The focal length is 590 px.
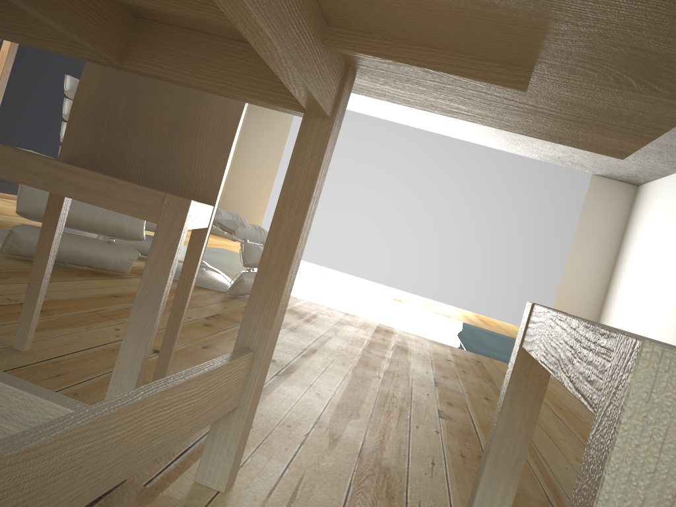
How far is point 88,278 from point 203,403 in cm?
184

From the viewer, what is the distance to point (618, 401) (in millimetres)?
297

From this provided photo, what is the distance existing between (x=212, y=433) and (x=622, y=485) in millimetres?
773

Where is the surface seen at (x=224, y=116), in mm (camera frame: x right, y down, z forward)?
(-248, -262, 1284)

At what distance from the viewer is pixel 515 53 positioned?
2.31 ft

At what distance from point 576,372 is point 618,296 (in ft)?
27.6

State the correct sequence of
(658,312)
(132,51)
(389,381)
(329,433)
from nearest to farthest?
(132,51) < (329,433) < (389,381) < (658,312)

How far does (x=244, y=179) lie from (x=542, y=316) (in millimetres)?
8892

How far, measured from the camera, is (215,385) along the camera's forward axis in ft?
2.63

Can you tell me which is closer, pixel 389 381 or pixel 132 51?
pixel 132 51

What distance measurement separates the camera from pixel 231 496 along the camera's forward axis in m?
0.94

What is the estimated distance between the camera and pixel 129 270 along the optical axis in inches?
108

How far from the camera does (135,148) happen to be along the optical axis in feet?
4.19

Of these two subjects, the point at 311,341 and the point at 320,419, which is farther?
the point at 311,341

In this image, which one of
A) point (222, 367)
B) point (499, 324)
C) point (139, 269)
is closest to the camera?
point (222, 367)

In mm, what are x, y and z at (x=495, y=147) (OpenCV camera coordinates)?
(2344, -1316, 8712)

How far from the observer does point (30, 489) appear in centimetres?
45

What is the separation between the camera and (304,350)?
7.45ft

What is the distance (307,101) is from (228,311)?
187 centimetres

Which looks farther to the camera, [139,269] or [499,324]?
[499,324]

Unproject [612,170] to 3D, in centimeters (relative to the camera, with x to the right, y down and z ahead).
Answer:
(377, -90, 803)

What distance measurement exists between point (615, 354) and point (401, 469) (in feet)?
3.49

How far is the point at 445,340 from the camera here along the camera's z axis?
13.1 ft
